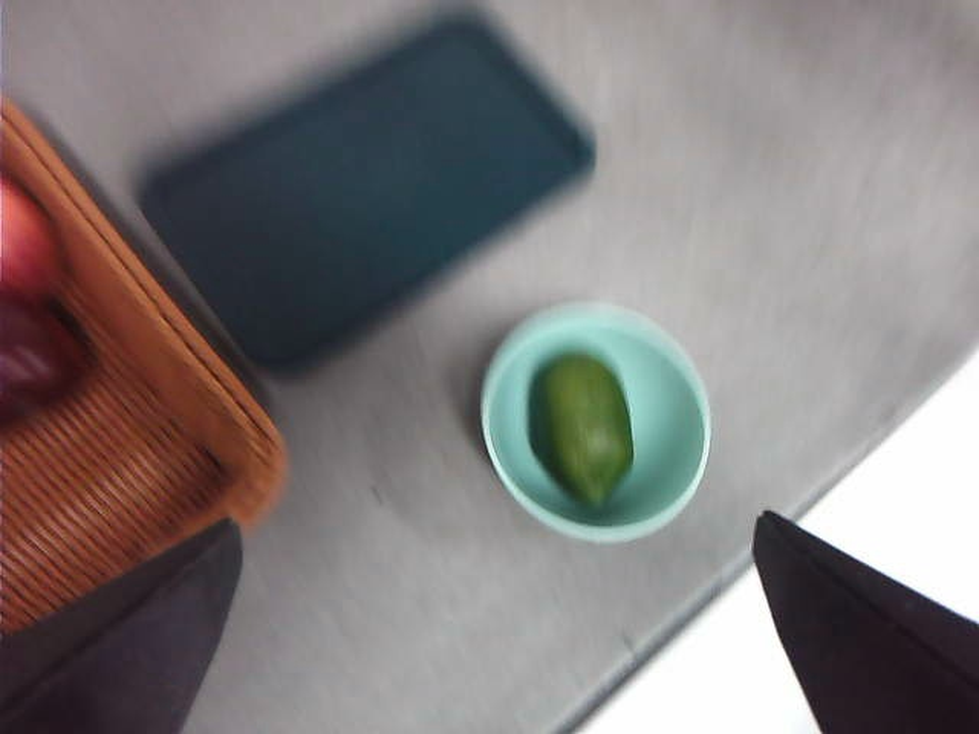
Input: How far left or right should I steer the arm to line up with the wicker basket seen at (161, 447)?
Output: 18.8 centimeters left
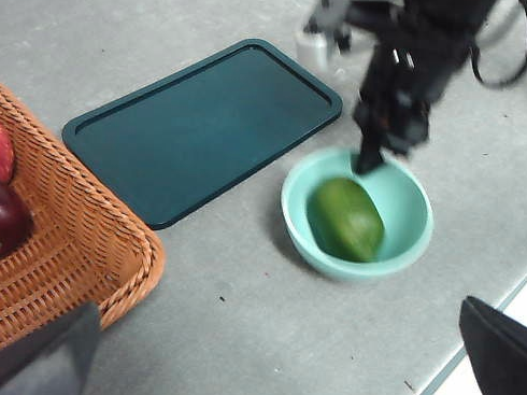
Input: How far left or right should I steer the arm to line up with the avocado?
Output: 5.2 centimeters right
